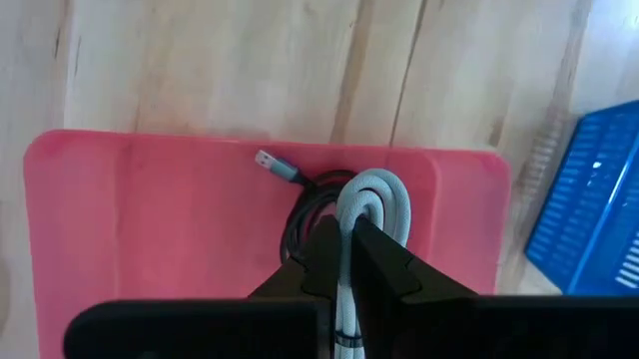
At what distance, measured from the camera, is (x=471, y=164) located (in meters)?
0.25

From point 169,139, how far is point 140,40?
6.6cm

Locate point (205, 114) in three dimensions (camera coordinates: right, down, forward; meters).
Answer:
(-0.077, -0.043, 0.223)

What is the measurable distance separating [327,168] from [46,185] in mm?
191

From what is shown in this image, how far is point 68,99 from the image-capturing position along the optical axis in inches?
8.28

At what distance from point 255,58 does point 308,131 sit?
61mm

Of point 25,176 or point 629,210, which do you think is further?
point 629,210

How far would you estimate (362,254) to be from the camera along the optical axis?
8.2 centimetres

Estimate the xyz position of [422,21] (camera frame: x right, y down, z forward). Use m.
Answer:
(0.075, -0.111, 0.231)

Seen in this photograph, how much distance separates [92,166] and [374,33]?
0.21 m

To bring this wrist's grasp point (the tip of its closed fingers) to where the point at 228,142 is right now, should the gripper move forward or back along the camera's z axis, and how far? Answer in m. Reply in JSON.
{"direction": "forward", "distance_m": 0.119}

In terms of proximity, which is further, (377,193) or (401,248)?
(377,193)

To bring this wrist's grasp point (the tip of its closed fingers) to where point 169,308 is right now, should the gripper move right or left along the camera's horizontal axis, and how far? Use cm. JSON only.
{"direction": "left", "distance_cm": 2.6}

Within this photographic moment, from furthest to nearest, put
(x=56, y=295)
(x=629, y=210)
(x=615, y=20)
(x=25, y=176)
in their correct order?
(x=629, y=210), (x=615, y=20), (x=25, y=176), (x=56, y=295)

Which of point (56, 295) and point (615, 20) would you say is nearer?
point (56, 295)

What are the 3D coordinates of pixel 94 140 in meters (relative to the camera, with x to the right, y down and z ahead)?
(-0.149, -0.025, 0.216)

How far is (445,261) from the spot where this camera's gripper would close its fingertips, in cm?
18.8

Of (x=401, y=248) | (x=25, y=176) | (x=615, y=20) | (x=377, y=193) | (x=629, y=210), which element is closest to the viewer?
(x=401, y=248)

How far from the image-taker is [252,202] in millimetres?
237

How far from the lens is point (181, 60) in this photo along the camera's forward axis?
21.5 cm

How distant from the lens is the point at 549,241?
24.6 centimetres

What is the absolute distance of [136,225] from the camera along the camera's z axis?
23.0cm

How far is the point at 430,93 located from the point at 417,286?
0.677 ft

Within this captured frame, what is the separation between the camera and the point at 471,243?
26.5 cm

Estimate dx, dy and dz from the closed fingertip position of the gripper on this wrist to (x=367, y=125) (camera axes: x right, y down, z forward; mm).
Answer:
(26, -57, 129)

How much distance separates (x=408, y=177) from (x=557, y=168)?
127 mm

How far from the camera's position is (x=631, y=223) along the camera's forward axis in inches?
10.77
